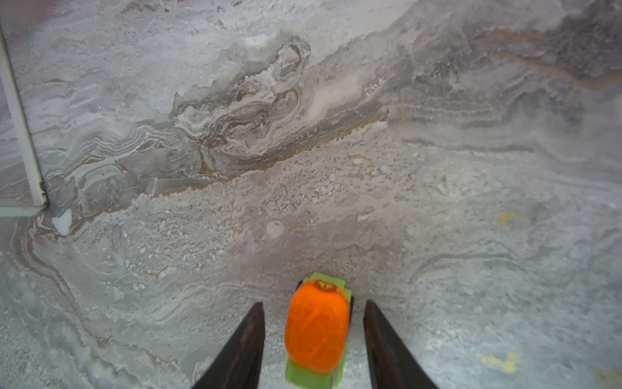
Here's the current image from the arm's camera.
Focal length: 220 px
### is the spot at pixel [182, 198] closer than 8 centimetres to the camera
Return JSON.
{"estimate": false}

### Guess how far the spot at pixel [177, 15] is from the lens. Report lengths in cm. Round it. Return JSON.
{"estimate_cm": 16}

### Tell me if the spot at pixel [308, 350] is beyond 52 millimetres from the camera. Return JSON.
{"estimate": true}

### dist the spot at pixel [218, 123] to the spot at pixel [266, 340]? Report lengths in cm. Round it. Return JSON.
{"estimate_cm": 13}

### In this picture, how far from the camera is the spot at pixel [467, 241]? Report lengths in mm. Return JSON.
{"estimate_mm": 109}

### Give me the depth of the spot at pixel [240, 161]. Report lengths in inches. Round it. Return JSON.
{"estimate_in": 6}

